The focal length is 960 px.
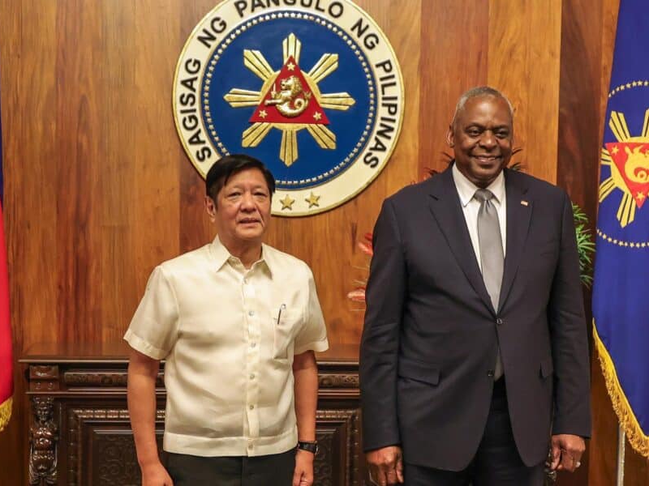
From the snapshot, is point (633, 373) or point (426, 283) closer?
point (426, 283)

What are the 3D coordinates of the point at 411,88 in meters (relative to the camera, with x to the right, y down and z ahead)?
(0.35, -0.62, 3.87)

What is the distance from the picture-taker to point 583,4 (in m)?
3.95

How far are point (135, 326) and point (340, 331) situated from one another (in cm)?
176

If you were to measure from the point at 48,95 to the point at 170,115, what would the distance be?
1.58ft

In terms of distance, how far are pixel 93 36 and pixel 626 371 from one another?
2.40 metres

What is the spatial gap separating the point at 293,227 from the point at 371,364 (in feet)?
5.50

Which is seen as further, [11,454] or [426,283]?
[11,454]

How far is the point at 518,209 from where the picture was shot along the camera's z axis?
2273 mm

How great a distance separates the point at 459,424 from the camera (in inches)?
87.1

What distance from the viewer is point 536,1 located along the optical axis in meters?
3.87

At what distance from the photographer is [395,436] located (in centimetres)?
224

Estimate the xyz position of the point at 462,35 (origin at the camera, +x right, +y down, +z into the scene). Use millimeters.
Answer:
(556, -837, 3868)

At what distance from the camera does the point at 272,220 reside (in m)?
3.88

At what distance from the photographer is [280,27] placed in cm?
383

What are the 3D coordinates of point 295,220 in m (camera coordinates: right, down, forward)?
(-0.12, -0.09, 3.88)

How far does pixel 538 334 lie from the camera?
2.23 m

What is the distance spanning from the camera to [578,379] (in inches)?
89.7

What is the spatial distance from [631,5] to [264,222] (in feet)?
6.51

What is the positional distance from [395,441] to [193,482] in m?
0.48

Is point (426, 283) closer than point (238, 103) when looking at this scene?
Yes
